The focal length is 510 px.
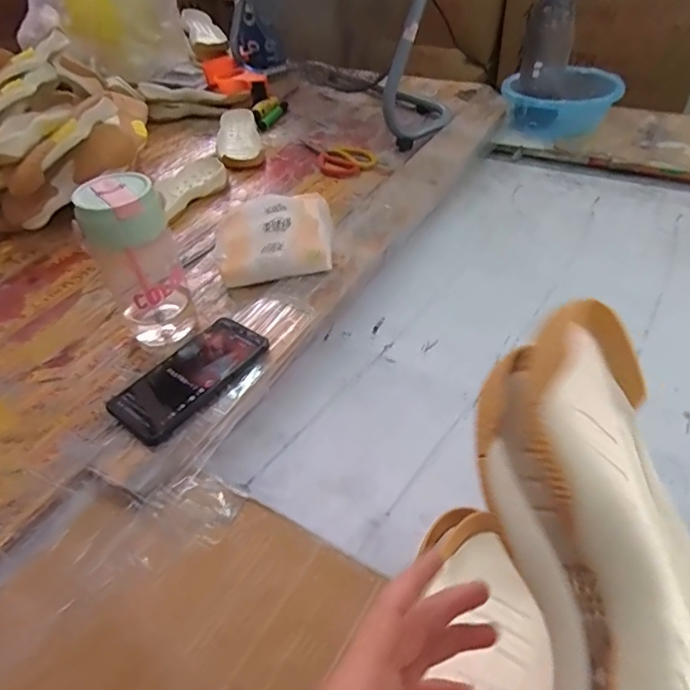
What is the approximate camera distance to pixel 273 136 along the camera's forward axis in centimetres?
105.7

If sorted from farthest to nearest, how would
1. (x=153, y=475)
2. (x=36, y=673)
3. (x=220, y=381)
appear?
(x=220, y=381)
(x=153, y=475)
(x=36, y=673)

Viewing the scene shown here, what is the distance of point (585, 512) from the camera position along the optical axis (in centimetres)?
20.0

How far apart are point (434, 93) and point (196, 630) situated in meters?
1.21

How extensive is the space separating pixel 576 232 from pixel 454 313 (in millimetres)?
271

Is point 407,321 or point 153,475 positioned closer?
point 153,475

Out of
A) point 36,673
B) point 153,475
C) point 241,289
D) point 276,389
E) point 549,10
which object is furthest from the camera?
point 549,10

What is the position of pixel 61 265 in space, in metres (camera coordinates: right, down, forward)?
(-0.416, -0.116, 0.754)

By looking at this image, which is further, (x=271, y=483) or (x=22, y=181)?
(x=22, y=181)

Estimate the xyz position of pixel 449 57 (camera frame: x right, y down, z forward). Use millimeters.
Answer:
(427, -1168, 2086)

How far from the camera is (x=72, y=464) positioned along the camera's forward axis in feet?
1.62

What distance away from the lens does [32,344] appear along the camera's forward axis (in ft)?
2.08

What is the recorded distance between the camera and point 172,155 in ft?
3.34

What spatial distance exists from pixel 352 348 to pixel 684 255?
1.669 ft

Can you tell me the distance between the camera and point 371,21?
1.62 m

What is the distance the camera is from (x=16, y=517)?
46.0 cm

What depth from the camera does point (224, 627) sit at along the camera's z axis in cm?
38.9

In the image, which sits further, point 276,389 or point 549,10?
point 549,10

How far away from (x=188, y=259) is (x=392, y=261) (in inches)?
11.76

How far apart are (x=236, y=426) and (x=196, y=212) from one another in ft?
1.42

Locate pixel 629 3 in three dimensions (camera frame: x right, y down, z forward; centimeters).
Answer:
(87.5, -104.8, 157.5)

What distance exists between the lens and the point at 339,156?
0.94 metres

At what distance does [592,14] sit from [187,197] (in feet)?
5.07
